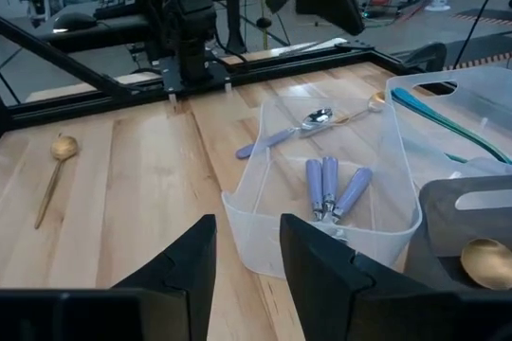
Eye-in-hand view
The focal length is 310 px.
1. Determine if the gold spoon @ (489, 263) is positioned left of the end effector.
no
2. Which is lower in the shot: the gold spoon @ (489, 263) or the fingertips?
the gold spoon @ (489, 263)
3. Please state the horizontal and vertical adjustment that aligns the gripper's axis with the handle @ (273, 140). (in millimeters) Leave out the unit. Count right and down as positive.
(59, 56)
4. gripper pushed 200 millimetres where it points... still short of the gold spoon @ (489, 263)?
no
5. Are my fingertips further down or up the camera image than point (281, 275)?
up
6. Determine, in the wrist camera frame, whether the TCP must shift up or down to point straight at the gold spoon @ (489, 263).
down
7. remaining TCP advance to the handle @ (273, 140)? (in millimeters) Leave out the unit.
327
